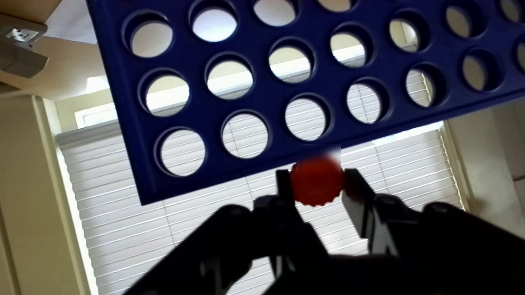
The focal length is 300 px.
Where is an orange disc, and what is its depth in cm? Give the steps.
Location: (316, 175)
Opposite edges: (313, 158), (321, 205)
Size in the image = √((321 − 313)² + (205 − 158)²) = 48 px
True size ≈ 2.4 cm
Distance = focal length × true size ÷ size in the image = 300 × 2.4 ÷ 48 = 15.0 cm
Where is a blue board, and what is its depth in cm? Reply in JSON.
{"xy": [119, 15], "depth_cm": 15.4}
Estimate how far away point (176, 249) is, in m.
0.097
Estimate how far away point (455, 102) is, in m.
0.167
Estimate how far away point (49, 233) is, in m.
0.622
